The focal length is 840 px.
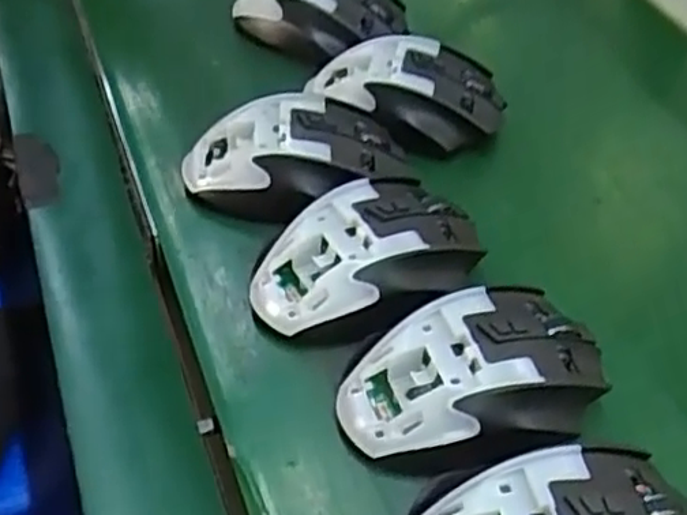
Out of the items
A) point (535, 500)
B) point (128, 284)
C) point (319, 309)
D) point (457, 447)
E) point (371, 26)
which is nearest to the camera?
point (535, 500)

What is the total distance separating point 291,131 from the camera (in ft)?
1.42

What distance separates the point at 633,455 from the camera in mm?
326

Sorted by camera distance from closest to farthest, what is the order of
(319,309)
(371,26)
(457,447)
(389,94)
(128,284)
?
(457,447), (319,309), (128,284), (389,94), (371,26)

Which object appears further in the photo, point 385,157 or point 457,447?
point 385,157

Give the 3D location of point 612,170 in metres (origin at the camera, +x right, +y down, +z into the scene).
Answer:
(0.276, -0.089, 0.850)

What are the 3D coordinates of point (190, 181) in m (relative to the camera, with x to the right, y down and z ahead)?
(-0.081, -0.040, 0.444)

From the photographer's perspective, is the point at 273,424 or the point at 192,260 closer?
the point at 273,424

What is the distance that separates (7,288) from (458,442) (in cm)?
46.6

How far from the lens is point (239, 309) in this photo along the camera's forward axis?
396 millimetres

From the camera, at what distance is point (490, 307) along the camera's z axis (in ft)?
1.19

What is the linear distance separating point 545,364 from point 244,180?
18.2cm

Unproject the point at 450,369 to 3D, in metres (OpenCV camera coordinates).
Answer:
(0.044, 0.046, 0.340)

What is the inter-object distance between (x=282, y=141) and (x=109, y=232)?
0.336 ft

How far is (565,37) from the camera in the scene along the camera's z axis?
0.74 meters

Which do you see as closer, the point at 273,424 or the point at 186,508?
the point at 186,508

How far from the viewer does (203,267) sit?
416mm

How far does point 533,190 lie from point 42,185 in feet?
1.86

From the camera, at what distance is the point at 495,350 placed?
34.0 centimetres

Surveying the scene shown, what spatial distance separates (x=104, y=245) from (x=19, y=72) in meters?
0.14

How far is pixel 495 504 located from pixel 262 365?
12.7cm

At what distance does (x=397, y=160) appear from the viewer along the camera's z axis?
452mm

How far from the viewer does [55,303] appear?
0.38 metres
